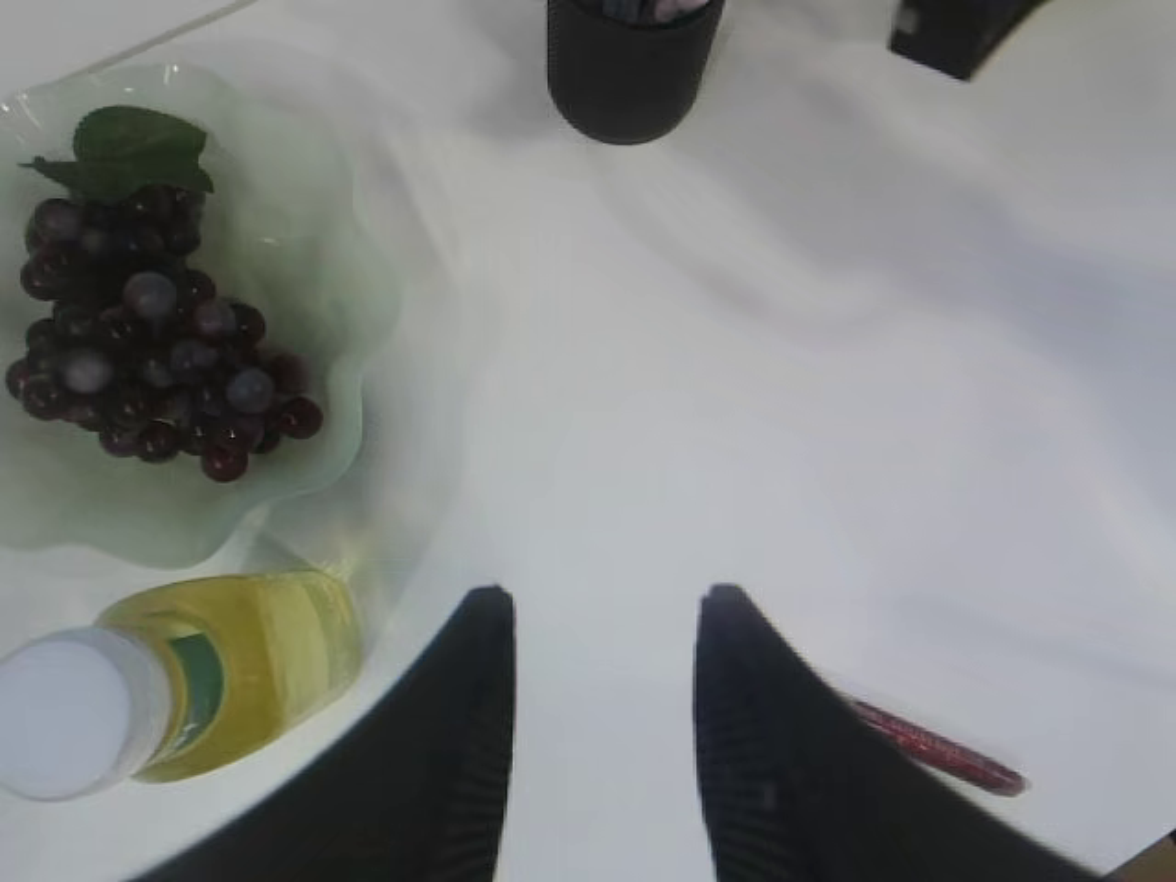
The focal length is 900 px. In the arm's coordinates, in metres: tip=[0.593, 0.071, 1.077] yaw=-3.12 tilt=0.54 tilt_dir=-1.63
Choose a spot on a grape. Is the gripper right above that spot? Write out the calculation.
Grape: pixel (250, 390)
Spot straight below the gripper: (566, 587)
Error right in the picture ≈ -0.128 m
Error up in the picture ≈ 0.079 m
Picture right, in the arm's axes = (cos(yaw), sin(yaw)) = (cos(-3.12), sin(-3.12)) = (-1.000, -0.022)
Picture up, in the arm's axes = (-sin(yaw), cos(yaw)) = (0.022, -1.000)
Move = error right × picture right + error up × picture up = -0.128 × (-1.000, -0.022) + 0.079 × (0.022, -1.000) = (0.130, -0.076) m
Target = tip + move = (0.593, 0.071) + (0.130, -0.076) = (0.723, -0.005) m
Distance to move = √(0.130² + (-0.076)²) = 0.151 m
Lined up (within 0.02 m)? 0.151 ≥ 0.02, so no
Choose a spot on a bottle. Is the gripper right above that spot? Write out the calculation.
Bottle: pixel (190, 675)
Spot straight below the gripper: (566, 587)
Error right in the picture ≈ -0.106 m
Error up in the picture ≈ -0.020 m
Picture right, in the arm's axes = (cos(yaw), sin(yaw)) = (cos(-3.12), sin(-3.12)) = (-1.000, -0.022)
Picture up, in the arm's axes = (-sin(yaw), cos(yaw)) = (0.022, -1.000)
Move = error right × picture right + error up × picture up = -0.106 × (-1.000, -0.022) + (-0.020) × (0.022, -1.000) = (0.106, 0.022) m
Target = tip + move = (0.593, 0.071) + (0.106, 0.022) = (0.699, 0.093) m
Distance to move = √(0.106² + 0.022²) = 0.108 m
Lined up (within 0.02 m)? 0.108 ≥ 0.02, so no
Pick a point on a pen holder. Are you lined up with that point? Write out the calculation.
Pen holder: pixel (621, 81)
Spot straight below the gripper: (566, 587)
Error right in the picture ≈ 0.022 m
Error up in the picture ≈ 0.227 m
Picture right, in the arm's axes = (cos(yaw), sin(yaw)) = (cos(-3.12), sin(-3.12)) = (-1.000, -0.022)
Picture up, in the arm's axes = (-sin(yaw), cos(yaw)) = (0.022, -1.000)
Move = error right × picture right + error up × picture up = 0.022 × (-1.000, -0.022) + 0.227 × (0.022, -1.000) = (-0.017, -0.227) m
Target = tip + move = (0.593, 0.071) + (-0.017, -0.227) = (0.576, -0.156) m
Distance to move = √((-0.017)² + (-0.227)²) = 0.228 m
Lined up (within 0.02 m)? 0.228 ≥ 0.02, so no
